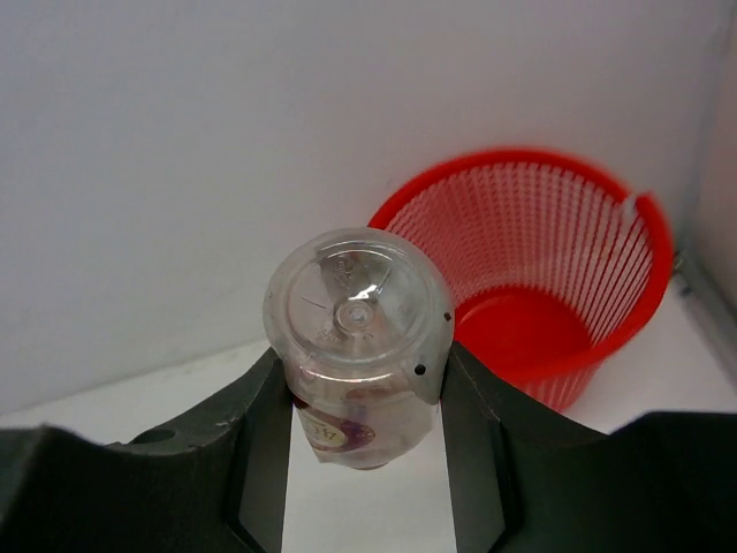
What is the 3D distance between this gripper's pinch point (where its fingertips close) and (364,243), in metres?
0.037

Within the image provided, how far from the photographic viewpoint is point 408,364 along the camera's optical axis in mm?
115

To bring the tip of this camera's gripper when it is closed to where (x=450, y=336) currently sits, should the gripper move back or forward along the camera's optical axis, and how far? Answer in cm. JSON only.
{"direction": "back", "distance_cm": 2.4}

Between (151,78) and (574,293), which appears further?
(574,293)

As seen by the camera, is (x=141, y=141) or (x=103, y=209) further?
(x=103, y=209)

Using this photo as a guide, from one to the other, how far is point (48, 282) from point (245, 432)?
602 millimetres

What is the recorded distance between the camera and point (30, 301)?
0.576 metres

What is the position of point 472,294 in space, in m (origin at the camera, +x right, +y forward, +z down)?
(0.124, 0.570, 0.019)

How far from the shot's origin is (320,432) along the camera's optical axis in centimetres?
13.3

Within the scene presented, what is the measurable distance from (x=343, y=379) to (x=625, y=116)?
462mm

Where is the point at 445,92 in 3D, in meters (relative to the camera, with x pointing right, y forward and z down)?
(0.064, 0.409, -0.170)

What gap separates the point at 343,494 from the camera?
0.521 metres

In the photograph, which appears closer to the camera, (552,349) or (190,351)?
(552,349)

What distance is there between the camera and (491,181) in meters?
0.457

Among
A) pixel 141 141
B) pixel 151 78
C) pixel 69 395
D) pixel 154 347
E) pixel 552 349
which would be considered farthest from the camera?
pixel 69 395

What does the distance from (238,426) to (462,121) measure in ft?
1.341

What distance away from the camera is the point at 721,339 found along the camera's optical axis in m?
0.492

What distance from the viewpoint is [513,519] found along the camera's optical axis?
0.221 ft

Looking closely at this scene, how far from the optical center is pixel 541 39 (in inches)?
14.98

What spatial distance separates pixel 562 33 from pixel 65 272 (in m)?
0.591

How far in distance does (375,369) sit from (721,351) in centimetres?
52.9

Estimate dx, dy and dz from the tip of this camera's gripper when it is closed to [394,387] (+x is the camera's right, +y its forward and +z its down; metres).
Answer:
(0.007, -0.034, 0.004)

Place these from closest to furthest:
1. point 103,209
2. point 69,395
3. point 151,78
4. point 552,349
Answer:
point 151,78 < point 103,209 < point 552,349 < point 69,395

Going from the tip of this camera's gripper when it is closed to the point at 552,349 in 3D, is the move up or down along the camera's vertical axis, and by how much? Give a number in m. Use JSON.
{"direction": "down", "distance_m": 0.058}

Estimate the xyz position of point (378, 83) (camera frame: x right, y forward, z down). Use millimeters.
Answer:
(4, 397, -173)

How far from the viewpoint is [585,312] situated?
1.634ft

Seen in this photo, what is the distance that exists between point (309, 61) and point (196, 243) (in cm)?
25.5
